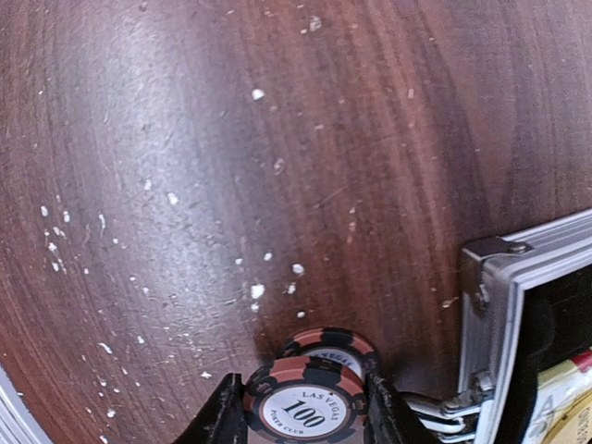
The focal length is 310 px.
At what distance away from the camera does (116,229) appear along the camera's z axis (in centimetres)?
9.7

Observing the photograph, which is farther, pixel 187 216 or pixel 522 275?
pixel 187 216

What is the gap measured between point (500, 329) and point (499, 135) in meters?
0.061

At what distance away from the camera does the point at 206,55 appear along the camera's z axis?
84 millimetres

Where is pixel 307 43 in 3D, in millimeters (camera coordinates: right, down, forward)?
(2, -52, 83)

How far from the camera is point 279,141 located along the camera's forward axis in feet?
0.295

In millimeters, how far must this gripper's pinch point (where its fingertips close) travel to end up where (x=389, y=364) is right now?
34

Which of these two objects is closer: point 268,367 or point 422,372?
point 268,367

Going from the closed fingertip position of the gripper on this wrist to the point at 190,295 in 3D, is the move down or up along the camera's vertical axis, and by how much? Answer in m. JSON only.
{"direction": "up", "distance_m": 0.029}

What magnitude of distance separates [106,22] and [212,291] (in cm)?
10.3

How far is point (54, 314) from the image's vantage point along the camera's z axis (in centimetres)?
10.6

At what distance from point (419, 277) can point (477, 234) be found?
25 millimetres

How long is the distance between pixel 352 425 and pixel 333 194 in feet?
0.238

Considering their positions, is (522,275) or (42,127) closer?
(522,275)

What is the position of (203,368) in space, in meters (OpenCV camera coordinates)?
(-0.038, 0.057, 0.108)

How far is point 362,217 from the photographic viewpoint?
9.4 centimetres

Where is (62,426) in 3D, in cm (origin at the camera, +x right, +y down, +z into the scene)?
(-14.9, 12.9, 12.6)

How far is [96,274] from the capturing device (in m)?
0.101

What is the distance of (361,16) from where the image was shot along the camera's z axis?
81 mm

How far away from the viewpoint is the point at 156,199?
0.309 feet

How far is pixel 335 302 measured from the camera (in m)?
0.100

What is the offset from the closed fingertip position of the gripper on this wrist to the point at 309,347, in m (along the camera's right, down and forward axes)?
(0.001, -0.012, 0.007)

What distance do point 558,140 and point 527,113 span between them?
0.059 ft

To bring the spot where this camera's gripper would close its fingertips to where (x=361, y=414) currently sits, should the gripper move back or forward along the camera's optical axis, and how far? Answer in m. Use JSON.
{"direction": "back", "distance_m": 0.017}

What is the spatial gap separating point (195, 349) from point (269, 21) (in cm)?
11.5
